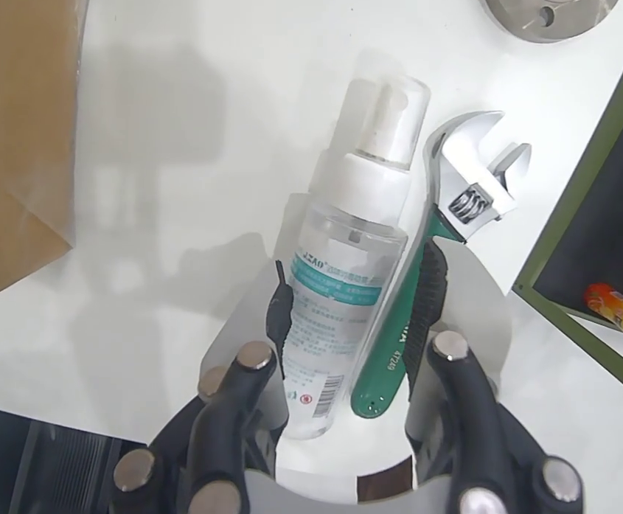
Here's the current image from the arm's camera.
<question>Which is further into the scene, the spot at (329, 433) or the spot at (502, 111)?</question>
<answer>spot at (329, 433)</answer>
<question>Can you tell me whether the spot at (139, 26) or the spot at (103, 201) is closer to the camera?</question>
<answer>spot at (139, 26)</answer>
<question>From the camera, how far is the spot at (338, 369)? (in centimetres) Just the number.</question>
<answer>13.4</answer>
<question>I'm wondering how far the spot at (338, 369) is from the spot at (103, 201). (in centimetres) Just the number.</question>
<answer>11.6</answer>
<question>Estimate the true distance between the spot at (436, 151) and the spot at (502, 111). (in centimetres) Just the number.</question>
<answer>2.9</answer>
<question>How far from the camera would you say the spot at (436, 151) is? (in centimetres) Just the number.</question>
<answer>13.4</answer>
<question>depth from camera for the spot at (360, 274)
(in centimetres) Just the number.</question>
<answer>11.8</answer>
